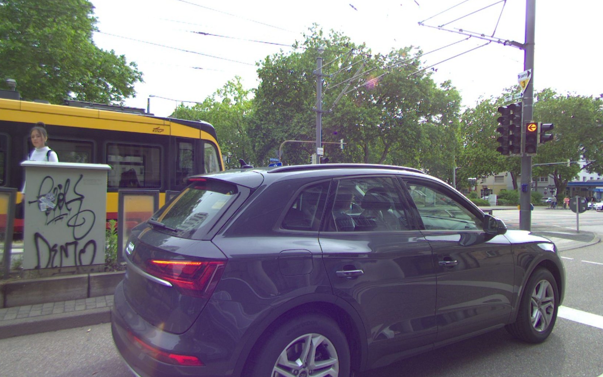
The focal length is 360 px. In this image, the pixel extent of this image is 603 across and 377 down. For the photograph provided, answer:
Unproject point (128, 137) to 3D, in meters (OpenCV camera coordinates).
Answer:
(-4.71, -1.33, 9.58)

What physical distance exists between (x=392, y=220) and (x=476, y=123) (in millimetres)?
81599

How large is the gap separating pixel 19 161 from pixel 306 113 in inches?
1629

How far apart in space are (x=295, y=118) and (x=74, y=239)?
41026 millimetres

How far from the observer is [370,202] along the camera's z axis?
2.91 metres

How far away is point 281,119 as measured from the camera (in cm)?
4758

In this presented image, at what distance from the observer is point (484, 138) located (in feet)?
252

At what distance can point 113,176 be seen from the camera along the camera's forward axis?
9.39m

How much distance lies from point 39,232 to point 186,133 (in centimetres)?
701

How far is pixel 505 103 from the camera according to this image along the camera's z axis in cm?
1033

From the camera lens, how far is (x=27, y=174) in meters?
3.78

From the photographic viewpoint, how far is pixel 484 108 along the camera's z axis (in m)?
71.9

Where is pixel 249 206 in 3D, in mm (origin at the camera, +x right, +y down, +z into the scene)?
(-316, 105, 2166)

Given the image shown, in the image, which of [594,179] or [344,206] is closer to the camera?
[344,206]

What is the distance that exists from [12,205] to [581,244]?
40.7 feet

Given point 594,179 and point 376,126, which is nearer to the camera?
point 376,126

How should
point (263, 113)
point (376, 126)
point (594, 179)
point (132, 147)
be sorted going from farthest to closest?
point (594, 179) > point (263, 113) > point (376, 126) > point (132, 147)

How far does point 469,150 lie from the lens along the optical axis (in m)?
74.6

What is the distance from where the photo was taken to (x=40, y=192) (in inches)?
153

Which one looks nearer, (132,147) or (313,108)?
(132,147)

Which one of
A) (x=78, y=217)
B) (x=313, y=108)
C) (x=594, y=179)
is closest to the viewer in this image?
(x=78, y=217)

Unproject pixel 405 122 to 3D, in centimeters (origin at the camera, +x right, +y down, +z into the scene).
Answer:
(1059, -647, 3729)

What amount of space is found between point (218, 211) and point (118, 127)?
8872 mm
